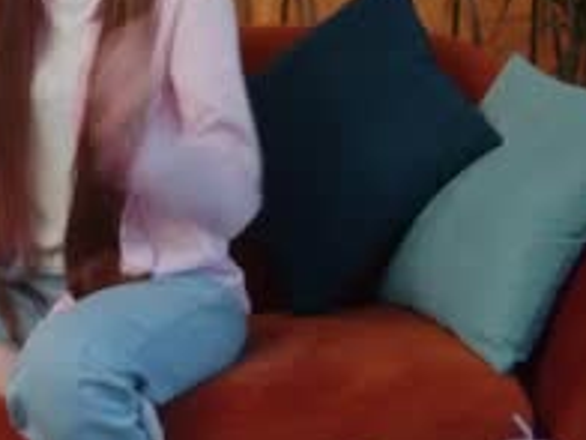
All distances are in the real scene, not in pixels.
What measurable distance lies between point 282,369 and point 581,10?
248 cm

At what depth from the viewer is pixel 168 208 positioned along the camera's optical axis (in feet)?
5.98

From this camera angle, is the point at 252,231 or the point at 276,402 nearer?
the point at 276,402

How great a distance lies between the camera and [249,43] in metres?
2.35

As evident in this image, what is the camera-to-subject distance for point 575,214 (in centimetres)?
189

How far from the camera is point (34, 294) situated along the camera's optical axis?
6.57ft

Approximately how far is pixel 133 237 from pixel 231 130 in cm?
18

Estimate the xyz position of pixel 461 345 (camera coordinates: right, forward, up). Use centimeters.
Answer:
(19, 196, -14)

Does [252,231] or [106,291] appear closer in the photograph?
[106,291]

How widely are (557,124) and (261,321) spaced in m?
0.43

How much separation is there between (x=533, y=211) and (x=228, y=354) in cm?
37

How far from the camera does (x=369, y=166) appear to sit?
82.0 inches

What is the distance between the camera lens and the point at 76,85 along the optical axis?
200cm

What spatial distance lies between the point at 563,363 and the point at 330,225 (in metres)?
0.37

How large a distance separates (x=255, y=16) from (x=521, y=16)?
69 centimetres

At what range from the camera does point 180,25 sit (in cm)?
193

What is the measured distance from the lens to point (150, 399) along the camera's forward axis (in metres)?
1.76

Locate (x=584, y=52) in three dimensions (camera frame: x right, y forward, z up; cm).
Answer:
(71, 425, 41)

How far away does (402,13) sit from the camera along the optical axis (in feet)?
7.25

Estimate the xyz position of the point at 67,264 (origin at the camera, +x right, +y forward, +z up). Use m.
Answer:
(-0.26, 1.96, -0.05)

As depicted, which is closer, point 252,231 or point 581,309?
point 581,309
